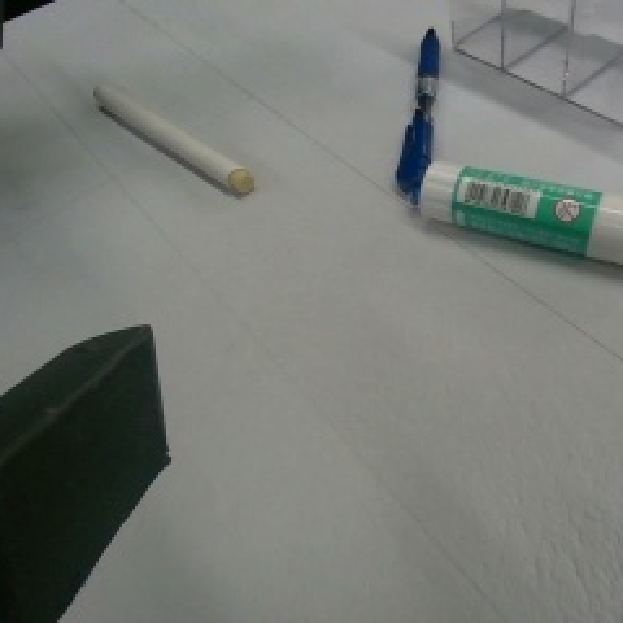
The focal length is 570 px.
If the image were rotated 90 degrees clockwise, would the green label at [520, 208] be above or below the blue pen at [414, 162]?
Below

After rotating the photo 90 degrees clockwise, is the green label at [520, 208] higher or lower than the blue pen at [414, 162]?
Lower

